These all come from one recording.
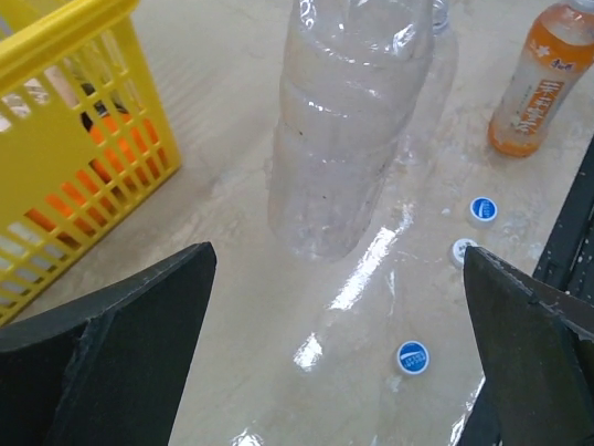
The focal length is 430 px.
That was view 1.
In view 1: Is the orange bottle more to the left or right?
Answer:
right
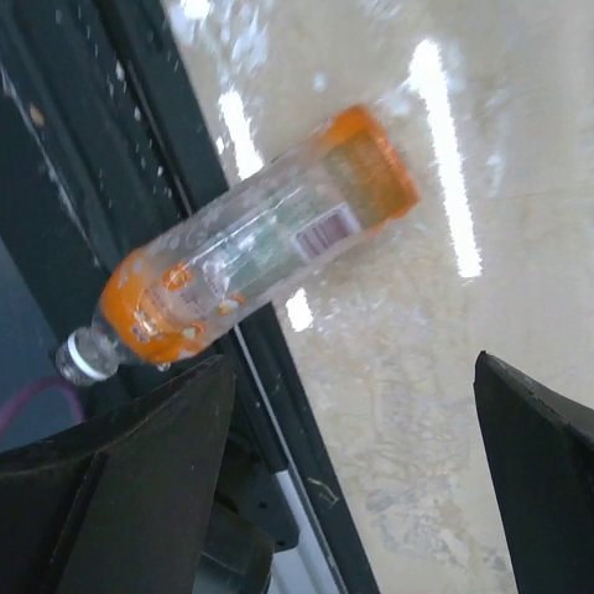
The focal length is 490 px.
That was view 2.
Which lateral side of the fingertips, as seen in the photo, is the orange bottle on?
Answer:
left
